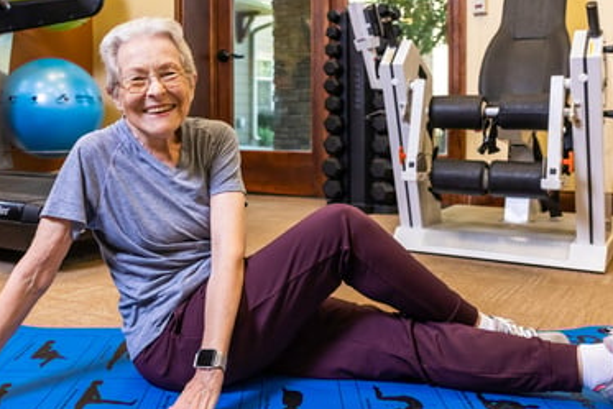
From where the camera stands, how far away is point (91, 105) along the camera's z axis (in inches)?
169

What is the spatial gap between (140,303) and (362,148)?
263 centimetres

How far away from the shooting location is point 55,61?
4307 millimetres

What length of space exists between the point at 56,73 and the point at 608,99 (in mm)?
2973

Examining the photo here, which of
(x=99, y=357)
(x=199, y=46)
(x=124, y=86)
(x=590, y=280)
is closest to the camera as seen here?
(x=124, y=86)

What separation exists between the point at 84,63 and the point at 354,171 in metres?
2.58

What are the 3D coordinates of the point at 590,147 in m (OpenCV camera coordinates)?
(1.02, -0.21, 2.65)

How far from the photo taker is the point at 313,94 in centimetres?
486

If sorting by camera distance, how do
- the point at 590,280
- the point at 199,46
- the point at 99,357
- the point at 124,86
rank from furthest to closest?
the point at 199,46, the point at 590,280, the point at 99,357, the point at 124,86

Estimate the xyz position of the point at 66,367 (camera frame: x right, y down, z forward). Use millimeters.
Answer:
(-515, 349, 1513)

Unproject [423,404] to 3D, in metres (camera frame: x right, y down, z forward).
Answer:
(0.21, 0.37, 1.32)

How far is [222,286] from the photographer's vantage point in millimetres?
1231

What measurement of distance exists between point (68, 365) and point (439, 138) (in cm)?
302

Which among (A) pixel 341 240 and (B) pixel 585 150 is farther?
(B) pixel 585 150

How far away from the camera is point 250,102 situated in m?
5.21

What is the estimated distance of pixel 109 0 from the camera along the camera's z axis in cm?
541

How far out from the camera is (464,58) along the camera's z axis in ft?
13.4

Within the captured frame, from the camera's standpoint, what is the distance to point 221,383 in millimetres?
1188

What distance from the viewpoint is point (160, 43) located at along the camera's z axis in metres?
1.22

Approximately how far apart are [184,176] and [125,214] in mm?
126

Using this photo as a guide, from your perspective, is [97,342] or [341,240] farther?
[97,342]

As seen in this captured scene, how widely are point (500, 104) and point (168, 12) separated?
3146mm

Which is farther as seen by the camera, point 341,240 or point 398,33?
point 398,33
